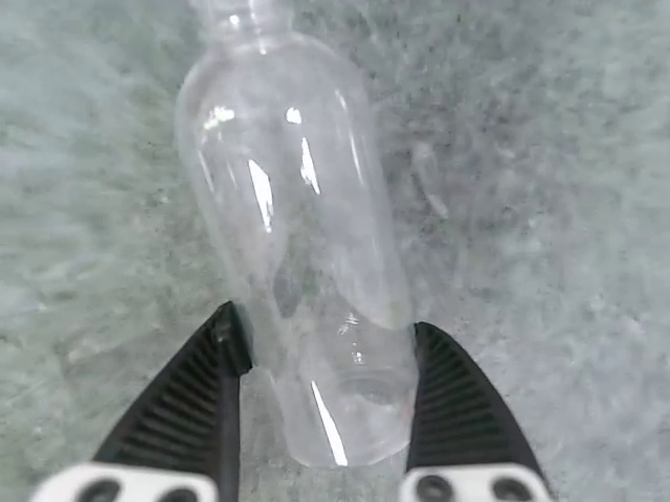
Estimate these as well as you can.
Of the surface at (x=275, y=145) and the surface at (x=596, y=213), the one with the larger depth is the surface at (x=596, y=213).
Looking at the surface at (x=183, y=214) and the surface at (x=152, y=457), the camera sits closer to the surface at (x=152, y=457).
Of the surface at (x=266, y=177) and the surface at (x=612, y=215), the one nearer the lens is the surface at (x=266, y=177).
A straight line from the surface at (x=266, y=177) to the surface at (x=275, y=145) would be 0.01m long.
